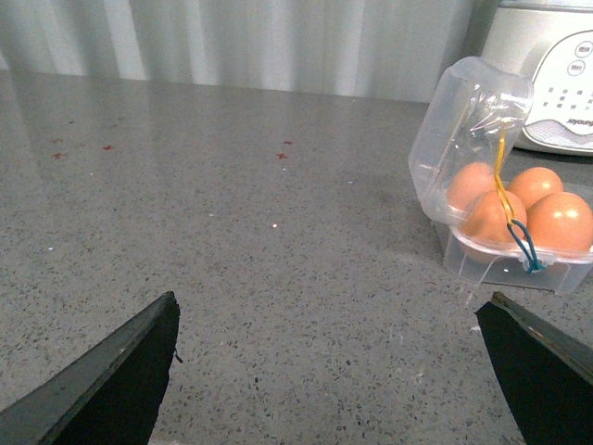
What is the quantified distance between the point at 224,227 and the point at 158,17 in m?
0.598

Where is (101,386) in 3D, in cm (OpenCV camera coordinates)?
(-3.5, 2.9, 6.6)

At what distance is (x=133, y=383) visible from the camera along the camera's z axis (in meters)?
0.077

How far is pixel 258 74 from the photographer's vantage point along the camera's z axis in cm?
74.3

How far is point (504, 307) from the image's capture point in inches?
3.59

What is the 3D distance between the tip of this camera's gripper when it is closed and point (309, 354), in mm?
119

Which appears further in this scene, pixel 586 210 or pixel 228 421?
pixel 586 210

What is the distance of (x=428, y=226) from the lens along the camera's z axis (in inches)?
13.02

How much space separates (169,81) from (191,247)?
0.605 m

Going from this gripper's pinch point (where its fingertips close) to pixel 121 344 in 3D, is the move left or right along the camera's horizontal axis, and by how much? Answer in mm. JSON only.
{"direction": "left", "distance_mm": 45}

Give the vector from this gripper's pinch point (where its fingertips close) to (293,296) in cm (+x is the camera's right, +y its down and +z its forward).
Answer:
(-1.1, 2.4, 14.6)

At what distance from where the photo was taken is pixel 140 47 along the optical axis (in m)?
0.737

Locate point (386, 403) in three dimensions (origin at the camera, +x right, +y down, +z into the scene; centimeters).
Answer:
(4.6, 8.9, 18.7)

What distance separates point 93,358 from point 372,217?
11.51 inches

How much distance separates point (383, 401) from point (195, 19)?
74.7 cm

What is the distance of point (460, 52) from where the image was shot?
2.247ft

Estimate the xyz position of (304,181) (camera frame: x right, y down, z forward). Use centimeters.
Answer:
(0.9, -5.0, 39.7)

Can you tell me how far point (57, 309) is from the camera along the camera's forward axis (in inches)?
8.97

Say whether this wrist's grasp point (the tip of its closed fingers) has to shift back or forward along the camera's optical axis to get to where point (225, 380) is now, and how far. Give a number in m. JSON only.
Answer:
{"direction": "forward", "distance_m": 0.092}

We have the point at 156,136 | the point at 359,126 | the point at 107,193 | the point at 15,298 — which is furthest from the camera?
the point at 359,126

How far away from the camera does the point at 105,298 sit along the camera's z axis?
0.237m

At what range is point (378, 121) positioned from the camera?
0.605m

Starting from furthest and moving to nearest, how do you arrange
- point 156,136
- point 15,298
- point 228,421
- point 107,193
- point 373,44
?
point 373,44
point 156,136
point 107,193
point 15,298
point 228,421

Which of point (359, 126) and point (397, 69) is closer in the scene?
point (359, 126)

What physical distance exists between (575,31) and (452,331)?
0.403 metres

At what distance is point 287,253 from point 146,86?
60.7 centimetres
